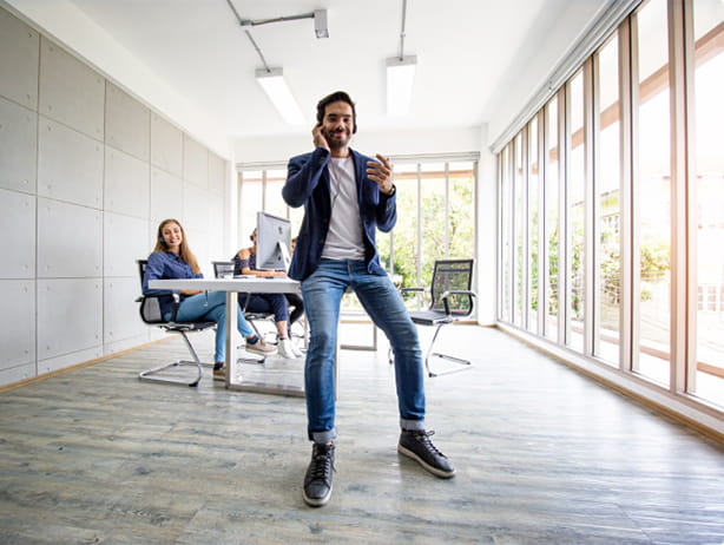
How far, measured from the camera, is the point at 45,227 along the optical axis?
282cm

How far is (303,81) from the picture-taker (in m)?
4.26

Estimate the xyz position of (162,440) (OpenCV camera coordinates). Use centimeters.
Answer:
(-102, 85, 171)

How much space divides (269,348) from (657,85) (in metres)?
3.61

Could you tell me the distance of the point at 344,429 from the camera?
1847 millimetres

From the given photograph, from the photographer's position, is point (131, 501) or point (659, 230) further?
point (659, 230)

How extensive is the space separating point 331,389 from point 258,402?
3.66 feet

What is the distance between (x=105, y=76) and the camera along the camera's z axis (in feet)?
11.2

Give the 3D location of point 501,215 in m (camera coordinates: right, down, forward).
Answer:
(2.28, -0.93, 5.51)

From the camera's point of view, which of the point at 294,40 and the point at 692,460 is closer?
the point at 692,460

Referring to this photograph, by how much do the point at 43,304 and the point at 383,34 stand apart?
13.0 feet

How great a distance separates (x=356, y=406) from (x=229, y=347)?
1.04 m

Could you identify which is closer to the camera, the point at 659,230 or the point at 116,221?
the point at 659,230

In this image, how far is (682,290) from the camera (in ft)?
6.66

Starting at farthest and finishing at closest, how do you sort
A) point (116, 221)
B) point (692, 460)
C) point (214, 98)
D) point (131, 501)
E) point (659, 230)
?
point (214, 98), point (116, 221), point (659, 230), point (692, 460), point (131, 501)

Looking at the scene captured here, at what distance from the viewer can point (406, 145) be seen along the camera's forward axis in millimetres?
5809

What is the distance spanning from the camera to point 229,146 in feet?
19.9

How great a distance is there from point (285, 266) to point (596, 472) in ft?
6.78

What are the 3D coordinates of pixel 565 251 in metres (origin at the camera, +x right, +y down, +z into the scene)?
(2.04, -0.21, 3.38)

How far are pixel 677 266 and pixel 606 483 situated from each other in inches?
57.1

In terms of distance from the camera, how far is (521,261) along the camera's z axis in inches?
185

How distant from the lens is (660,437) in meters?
1.79

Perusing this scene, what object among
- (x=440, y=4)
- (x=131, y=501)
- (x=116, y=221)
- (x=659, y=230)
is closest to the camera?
(x=131, y=501)
